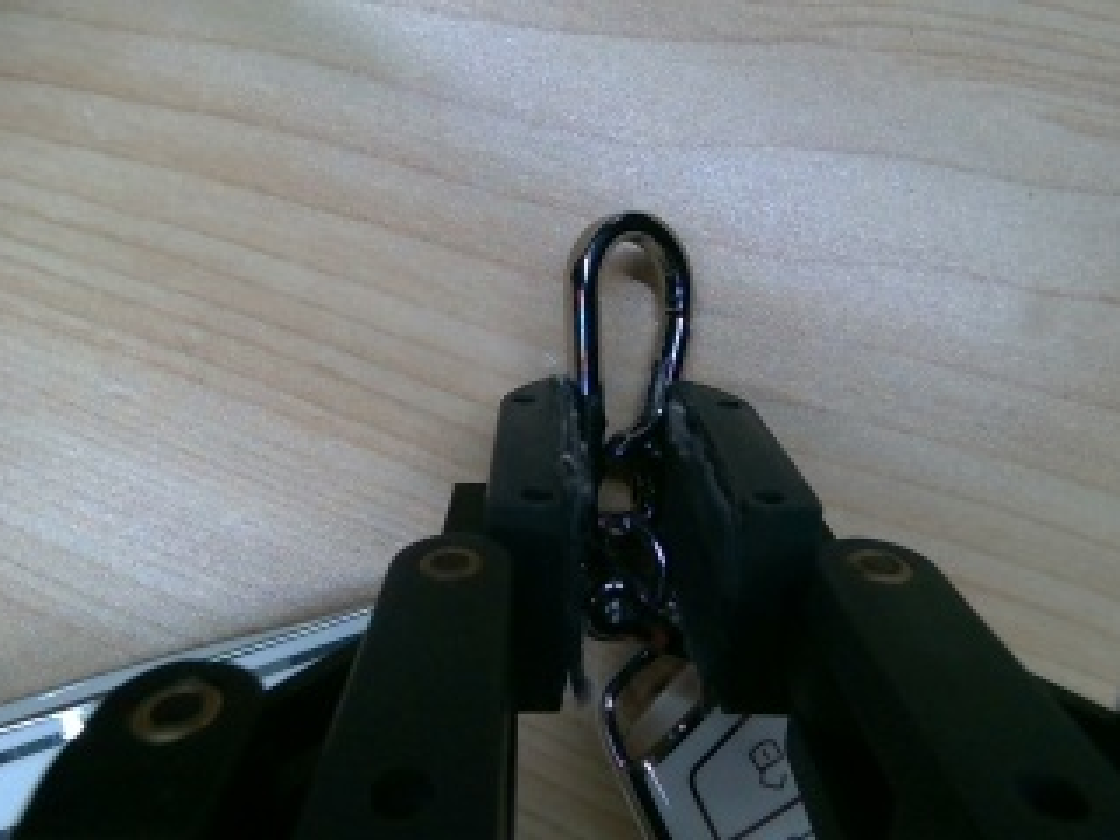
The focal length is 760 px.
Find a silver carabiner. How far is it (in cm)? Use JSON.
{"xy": [635, 229], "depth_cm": 11.0}
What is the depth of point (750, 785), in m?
0.083
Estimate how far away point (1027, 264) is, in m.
0.111
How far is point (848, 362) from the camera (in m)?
0.110
